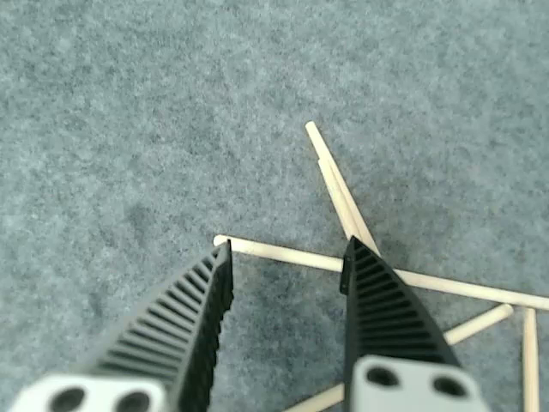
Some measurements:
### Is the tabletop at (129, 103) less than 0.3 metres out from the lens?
yep

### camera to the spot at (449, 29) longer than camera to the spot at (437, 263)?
yep

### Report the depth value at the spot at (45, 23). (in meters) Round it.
Roughly 0.17 metres.

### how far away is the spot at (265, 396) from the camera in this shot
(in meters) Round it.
Close to 0.15 metres.

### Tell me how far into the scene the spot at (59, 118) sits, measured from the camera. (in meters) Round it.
Maybe 0.17 metres.

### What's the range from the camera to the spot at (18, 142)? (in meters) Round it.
Somewhere near 0.16 metres.

